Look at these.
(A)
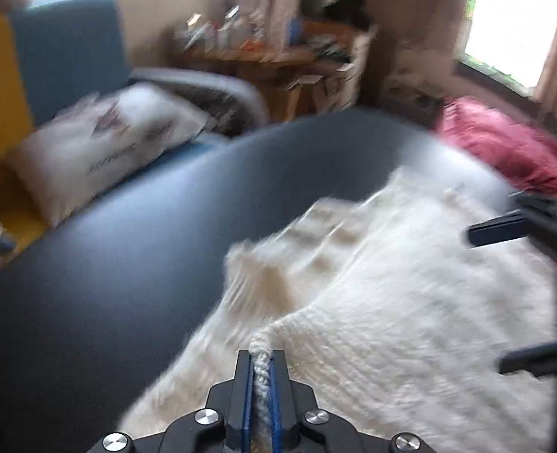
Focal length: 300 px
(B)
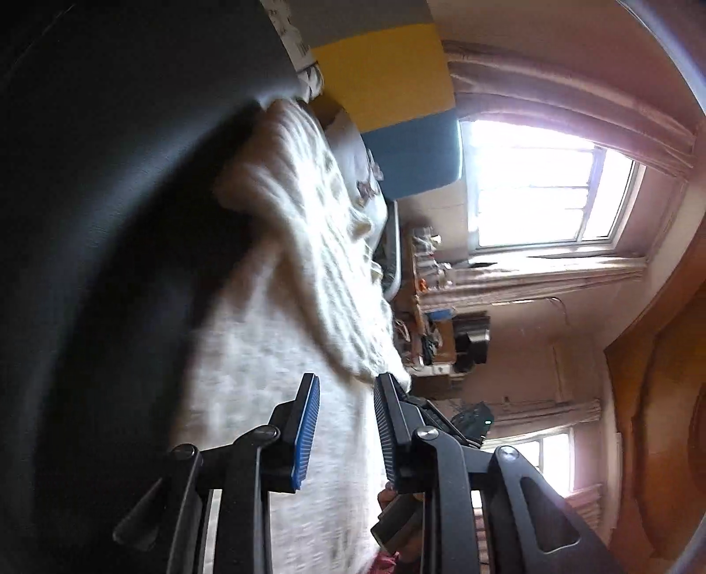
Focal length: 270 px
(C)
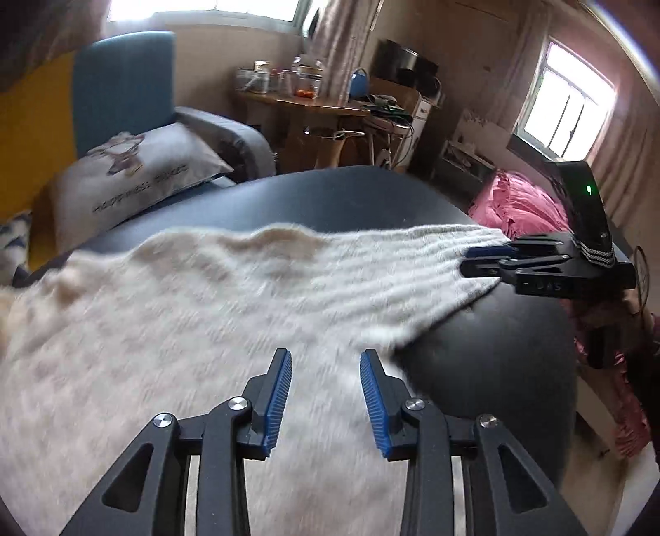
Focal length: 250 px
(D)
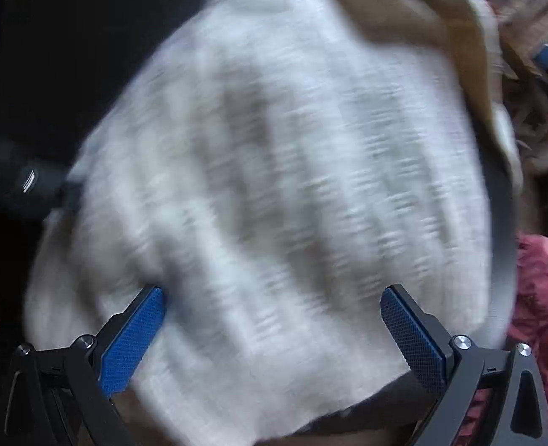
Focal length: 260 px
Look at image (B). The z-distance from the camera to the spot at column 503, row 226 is 1627mm.
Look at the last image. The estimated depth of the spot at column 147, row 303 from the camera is 95mm.
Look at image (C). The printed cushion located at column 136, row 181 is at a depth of 454mm.
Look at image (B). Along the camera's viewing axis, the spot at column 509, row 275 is 1673mm out.
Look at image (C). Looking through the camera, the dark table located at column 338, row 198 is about 315mm away.
